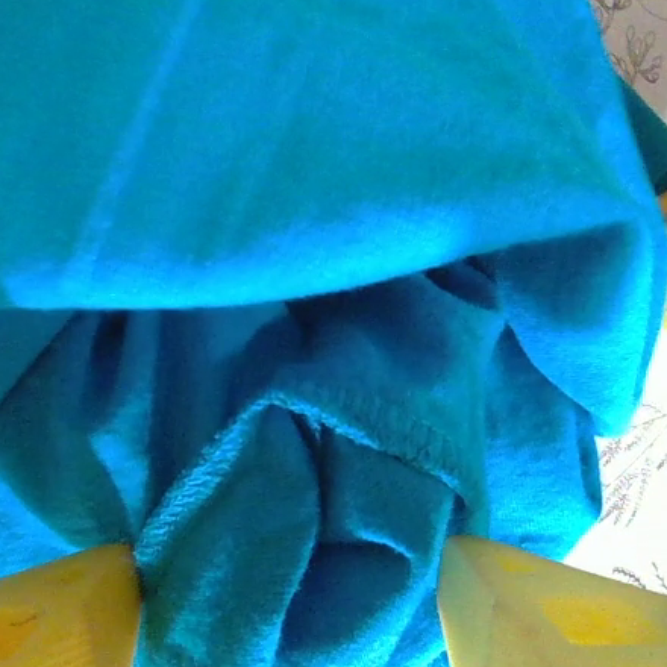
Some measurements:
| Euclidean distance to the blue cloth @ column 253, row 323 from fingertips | 0.04 metres |
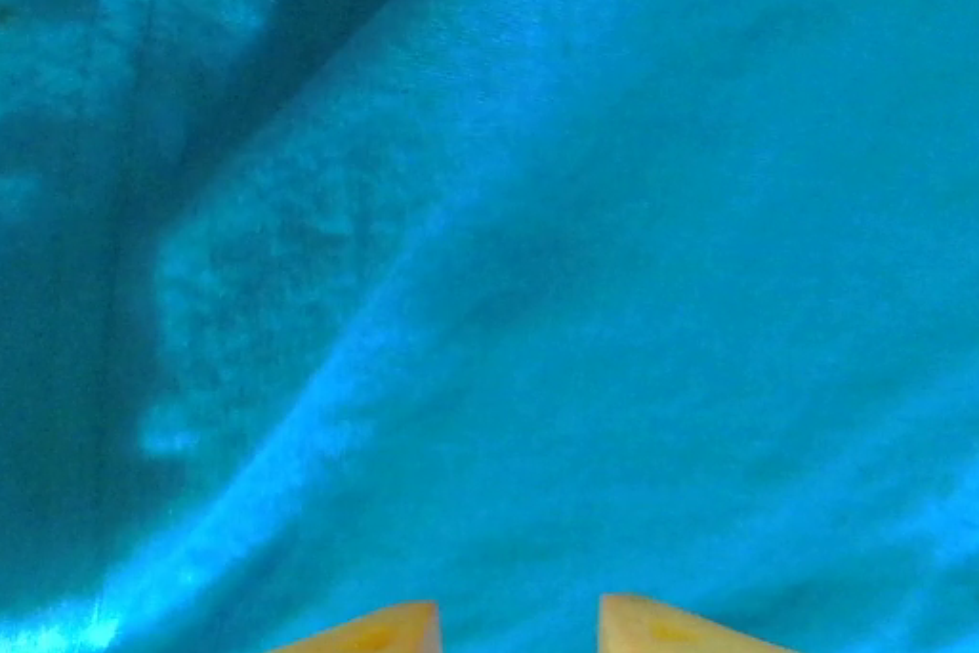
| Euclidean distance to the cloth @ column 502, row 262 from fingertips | 0.06 metres |
